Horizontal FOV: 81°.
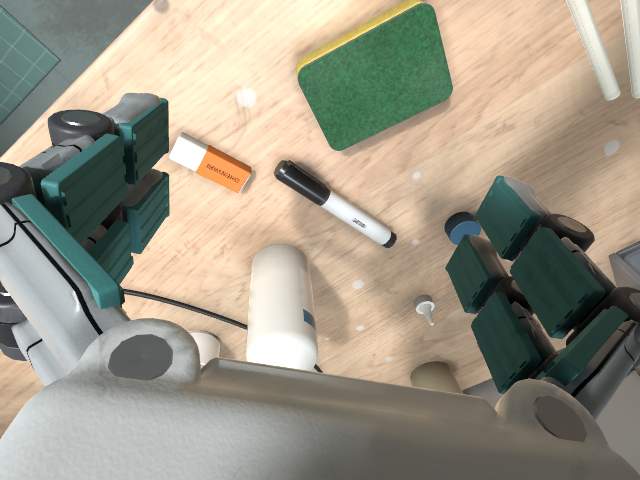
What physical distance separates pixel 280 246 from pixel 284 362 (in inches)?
4.82

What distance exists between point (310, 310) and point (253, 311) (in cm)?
4.8

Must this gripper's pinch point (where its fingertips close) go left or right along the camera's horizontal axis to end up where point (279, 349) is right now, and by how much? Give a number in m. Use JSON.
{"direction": "left", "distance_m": 0.033}

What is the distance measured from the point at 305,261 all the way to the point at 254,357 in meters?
0.114

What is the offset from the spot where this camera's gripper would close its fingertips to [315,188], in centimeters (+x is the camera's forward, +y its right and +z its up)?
(17.1, -0.6, 2.6)

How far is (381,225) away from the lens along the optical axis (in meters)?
0.359

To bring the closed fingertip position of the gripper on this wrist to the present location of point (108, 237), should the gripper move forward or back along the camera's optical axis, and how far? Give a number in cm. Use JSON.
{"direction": "back", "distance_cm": 4.0}

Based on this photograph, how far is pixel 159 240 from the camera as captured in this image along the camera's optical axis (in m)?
0.356

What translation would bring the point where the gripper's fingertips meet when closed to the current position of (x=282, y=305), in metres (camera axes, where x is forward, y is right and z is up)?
(0.158, -0.033, -0.071)

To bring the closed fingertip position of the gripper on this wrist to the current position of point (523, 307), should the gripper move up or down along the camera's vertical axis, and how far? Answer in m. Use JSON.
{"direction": "down", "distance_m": 0.041}

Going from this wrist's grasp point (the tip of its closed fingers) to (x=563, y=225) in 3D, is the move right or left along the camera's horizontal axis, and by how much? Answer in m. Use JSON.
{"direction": "right", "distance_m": 0.072}

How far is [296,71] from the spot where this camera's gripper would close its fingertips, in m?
0.153

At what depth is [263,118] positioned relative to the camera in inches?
11.56

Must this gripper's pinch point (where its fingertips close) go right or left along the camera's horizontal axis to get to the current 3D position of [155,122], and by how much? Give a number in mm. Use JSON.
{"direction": "left", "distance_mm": 54}

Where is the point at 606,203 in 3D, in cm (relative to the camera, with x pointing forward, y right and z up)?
(38.1, 29.0, 3.7)

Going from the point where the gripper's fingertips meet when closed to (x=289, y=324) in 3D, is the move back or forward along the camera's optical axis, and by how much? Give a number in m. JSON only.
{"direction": "forward", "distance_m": 0.144}

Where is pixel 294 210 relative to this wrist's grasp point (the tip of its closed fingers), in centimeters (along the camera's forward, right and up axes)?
(20.2, -2.6, 1.0)

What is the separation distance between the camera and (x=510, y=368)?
4.53 inches

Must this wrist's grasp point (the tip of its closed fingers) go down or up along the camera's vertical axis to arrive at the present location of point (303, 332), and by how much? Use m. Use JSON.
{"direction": "down", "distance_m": 0.090}

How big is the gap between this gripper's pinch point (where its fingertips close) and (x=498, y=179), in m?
0.064
